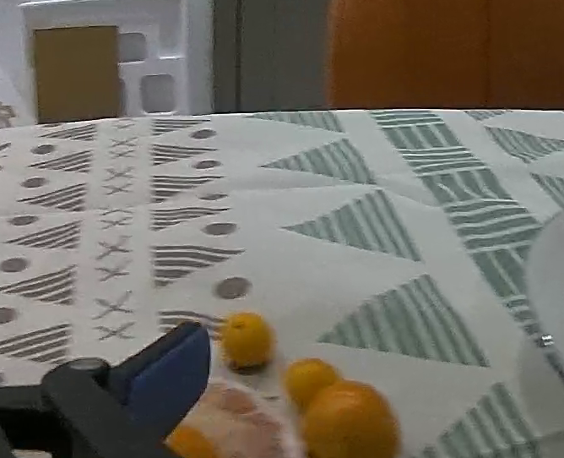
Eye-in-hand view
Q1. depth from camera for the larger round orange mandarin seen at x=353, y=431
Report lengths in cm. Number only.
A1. 22.4

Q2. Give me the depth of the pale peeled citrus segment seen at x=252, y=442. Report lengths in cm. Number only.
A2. 23.4

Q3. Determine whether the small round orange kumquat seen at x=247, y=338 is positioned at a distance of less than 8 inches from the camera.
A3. No

